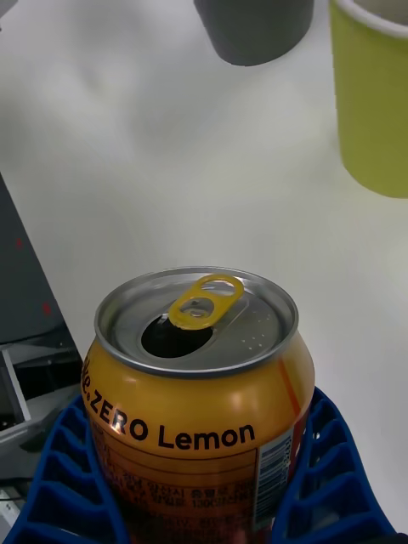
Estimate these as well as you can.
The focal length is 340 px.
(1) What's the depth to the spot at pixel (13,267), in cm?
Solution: approximately 140.9 centimetres
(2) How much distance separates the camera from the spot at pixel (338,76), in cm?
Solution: approximately 28.0 centimetres
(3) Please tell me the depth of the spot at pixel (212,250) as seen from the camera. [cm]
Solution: approximately 45.6 centimetres
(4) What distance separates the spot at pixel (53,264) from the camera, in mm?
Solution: approximately 544 millimetres
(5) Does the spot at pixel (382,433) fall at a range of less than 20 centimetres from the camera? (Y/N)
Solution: N
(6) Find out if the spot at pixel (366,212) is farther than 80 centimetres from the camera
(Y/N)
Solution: N
